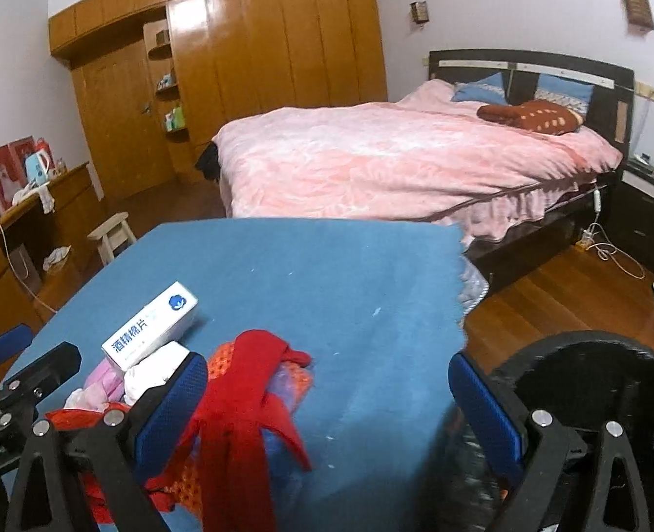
### Estimate the distance from the camera to the point at (378,493). Answer in cm.
Somewhere near 15.0 cm.

### How do the point at (311,424) and the point at (415,40) compare, which is closer to the camera?
Closer: the point at (311,424)

### Say which is nearer to the lens: the point at (430,350) or the point at (153,210).
The closer one is the point at (430,350).

### For the point at (471,169) and the point at (255,470), how much farther from the camera is the first, in cm?
It's 58.4 cm deeper.

### I'm wondering how far the point at (430,350) is from the point at (255,470). Answer in cm.
About 17.7 cm apart.

### How far is the point at (378,493) located from the point at (153,210), in cm?
I'd say 282.0 cm.

